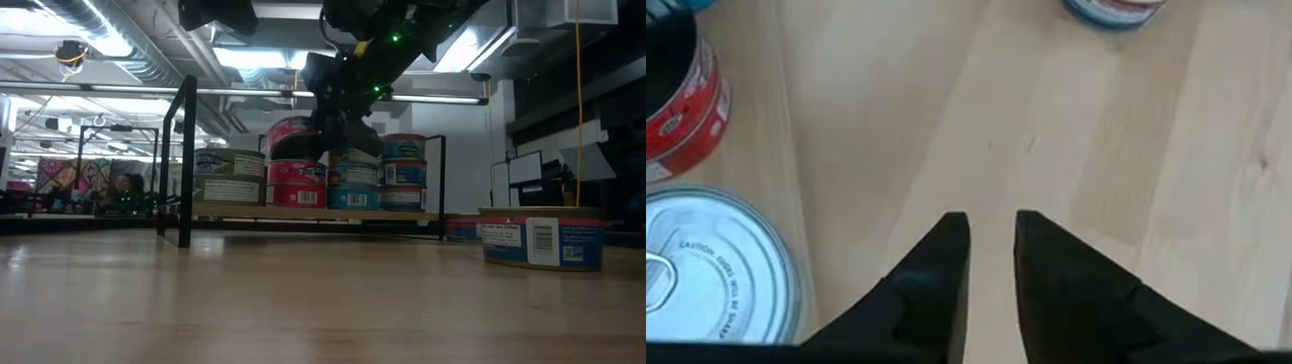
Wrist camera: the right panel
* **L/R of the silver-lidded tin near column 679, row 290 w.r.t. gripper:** left
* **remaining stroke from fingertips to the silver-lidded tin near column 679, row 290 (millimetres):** 83
